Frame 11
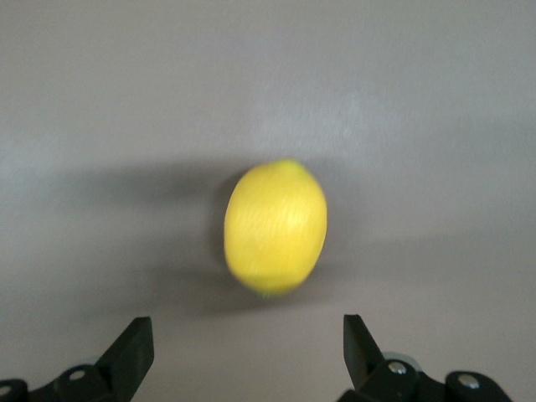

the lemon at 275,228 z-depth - 18 centimetres
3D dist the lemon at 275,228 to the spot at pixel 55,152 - 17 centimetres
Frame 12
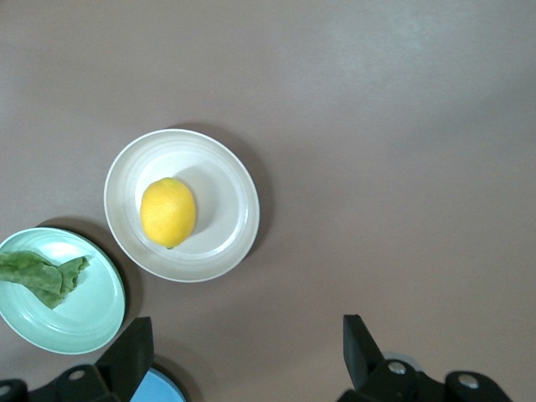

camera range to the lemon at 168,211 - 36 centimetres
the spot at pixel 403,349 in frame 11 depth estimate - 25 centimetres
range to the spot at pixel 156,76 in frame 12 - 39 centimetres
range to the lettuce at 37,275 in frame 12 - 45 centimetres
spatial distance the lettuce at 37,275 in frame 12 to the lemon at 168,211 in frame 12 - 24 centimetres
